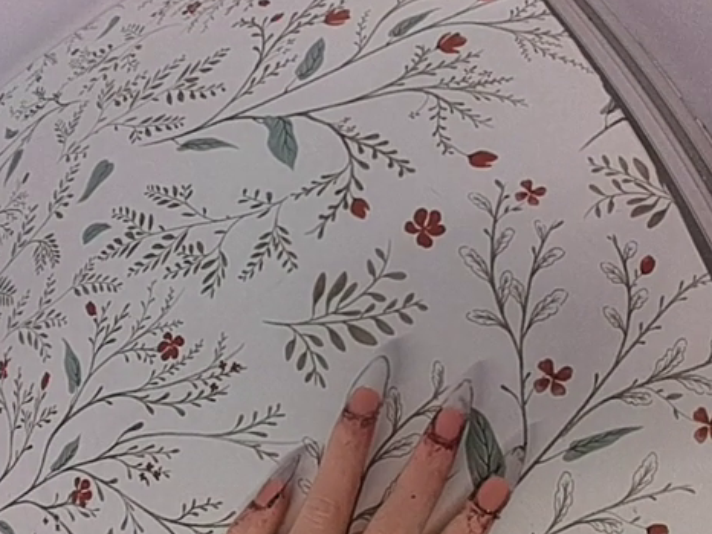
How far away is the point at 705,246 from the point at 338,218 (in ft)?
0.518

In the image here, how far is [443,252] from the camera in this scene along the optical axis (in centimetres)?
20.6

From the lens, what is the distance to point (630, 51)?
0.248 m

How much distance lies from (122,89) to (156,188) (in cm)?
10.7

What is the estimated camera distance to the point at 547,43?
0.754 ft

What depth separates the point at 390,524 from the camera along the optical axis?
15.2 centimetres

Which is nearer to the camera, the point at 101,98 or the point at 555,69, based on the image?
the point at 555,69

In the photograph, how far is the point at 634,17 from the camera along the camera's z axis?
250 millimetres

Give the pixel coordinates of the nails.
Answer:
(448, 426)

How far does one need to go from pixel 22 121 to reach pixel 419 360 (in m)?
0.382

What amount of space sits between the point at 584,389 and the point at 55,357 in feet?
0.859

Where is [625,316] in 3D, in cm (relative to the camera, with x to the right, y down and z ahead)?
(10.0, 1.7, 17.4)

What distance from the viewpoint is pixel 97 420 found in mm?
229

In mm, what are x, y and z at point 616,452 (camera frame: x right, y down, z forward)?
(91, 64, 157)

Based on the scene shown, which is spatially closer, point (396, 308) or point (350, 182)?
point (396, 308)

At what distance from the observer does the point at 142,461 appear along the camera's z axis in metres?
0.213

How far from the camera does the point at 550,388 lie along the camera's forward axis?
0.173 meters

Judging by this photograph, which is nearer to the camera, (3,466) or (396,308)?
(396,308)
